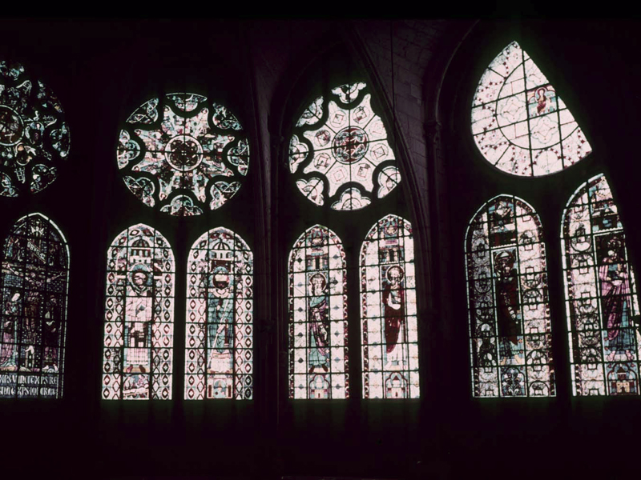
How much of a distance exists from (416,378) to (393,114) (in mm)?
4610

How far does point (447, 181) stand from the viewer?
13615 mm

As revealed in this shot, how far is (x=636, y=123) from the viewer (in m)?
8.58

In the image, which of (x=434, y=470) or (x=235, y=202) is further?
(x=235, y=202)

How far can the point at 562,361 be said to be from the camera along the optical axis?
11.8m

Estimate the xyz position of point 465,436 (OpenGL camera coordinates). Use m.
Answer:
(2.40, -3.25, -12.34)

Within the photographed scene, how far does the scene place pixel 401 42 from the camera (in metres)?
13.1

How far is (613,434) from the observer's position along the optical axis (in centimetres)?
1106

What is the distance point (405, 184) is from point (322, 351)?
3.43 meters

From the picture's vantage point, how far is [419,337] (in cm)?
1253

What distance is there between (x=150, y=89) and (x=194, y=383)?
5.84 metres

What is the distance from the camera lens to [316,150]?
14831 mm

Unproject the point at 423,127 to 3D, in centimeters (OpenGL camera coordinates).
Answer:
(187, 204, -1353)

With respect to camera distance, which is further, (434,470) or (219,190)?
(219,190)

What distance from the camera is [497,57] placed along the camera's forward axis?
13.7m

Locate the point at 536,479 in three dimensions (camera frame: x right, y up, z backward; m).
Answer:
(3.32, -3.69, -11.50)

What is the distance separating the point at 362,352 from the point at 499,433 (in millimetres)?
2763

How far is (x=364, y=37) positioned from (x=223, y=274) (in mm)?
5058

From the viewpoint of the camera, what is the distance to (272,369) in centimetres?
1295

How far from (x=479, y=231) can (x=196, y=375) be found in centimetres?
572
